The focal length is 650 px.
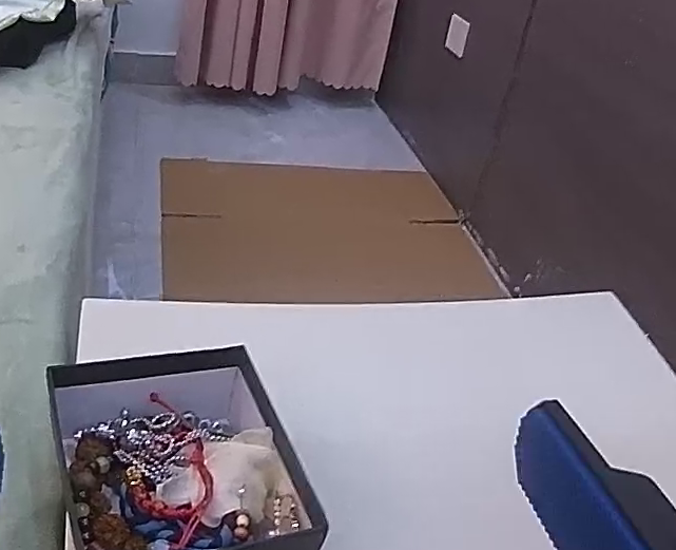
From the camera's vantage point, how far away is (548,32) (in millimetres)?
1174

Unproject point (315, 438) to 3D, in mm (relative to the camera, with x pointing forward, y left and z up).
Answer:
(381, 12, -98)

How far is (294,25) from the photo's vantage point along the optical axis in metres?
1.714

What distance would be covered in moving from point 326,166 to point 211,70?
460 millimetres

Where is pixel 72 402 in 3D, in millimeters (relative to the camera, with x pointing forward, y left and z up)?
(310, 135, -68)

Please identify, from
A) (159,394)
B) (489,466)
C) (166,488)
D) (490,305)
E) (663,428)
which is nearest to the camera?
(166,488)

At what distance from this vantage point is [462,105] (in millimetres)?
1512

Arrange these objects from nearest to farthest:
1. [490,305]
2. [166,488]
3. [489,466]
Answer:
1. [166,488]
2. [489,466]
3. [490,305]

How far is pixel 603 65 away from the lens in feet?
3.397

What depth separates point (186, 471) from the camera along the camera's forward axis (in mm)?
297

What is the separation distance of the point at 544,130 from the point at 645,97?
0.945 feet

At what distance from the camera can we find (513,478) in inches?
15.04

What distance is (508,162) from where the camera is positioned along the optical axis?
4.402 feet

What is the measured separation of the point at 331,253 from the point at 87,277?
82.0 centimetres

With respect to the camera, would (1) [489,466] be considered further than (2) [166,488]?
Yes

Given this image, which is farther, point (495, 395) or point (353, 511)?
point (495, 395)

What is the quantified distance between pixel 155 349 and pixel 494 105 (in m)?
1.159

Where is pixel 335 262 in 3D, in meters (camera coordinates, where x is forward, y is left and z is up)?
(1.306, 0.004, 0.025)

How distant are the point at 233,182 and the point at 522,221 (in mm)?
655

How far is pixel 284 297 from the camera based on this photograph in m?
1.195

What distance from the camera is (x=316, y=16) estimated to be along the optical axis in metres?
1.741

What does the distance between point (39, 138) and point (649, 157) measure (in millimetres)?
880
